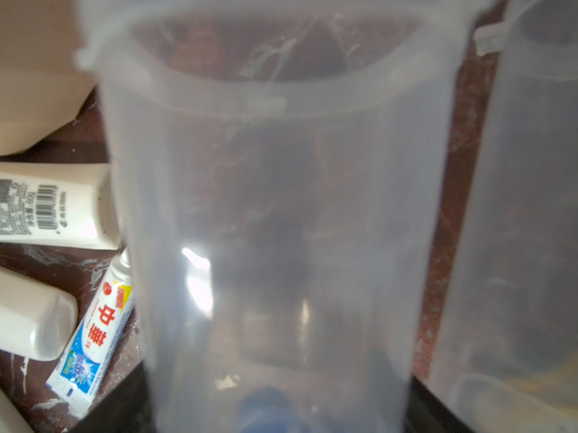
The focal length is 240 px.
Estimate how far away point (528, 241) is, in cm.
11.2
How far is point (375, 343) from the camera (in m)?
0.124
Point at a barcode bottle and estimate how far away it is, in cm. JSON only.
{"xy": [18, 204], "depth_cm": 11.1}
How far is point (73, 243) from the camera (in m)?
0.115
